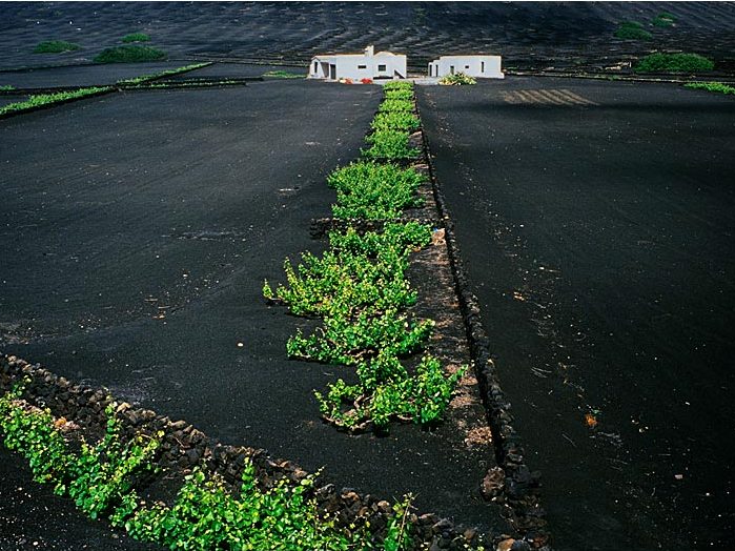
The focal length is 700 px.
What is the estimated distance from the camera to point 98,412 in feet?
27.2

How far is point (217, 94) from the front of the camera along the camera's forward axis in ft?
160

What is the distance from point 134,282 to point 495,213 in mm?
8631

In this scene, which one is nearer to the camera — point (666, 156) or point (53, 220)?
point (53, 220)

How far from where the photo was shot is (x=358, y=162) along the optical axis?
22600 mm

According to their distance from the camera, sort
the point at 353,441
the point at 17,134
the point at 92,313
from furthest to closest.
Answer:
the point at 17,134, the point at 92,313, the point at 353,441

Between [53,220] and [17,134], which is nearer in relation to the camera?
[53,220]

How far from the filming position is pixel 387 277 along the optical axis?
39.6 feet

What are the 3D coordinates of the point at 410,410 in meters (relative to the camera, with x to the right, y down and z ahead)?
(0.50, 1.56, 8.05)

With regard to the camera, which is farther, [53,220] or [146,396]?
[53,220]

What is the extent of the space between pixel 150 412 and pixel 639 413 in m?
5.80

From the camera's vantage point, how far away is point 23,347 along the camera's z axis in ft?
33.6

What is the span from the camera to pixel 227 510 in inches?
242

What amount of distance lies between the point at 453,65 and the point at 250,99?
2786 centimetres

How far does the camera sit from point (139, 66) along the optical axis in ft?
254

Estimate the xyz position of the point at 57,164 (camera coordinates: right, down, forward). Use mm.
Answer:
(-10543, -3772, 23779)

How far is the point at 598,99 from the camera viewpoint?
4406 cm

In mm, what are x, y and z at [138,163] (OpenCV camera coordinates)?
(-7863, -3843, 23963)

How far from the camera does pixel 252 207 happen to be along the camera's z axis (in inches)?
700

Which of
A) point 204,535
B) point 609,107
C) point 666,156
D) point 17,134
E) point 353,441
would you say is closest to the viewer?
point 204,535

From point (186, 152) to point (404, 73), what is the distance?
42.2 m

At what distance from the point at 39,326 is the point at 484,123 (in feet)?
85.6

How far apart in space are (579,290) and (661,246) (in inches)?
136
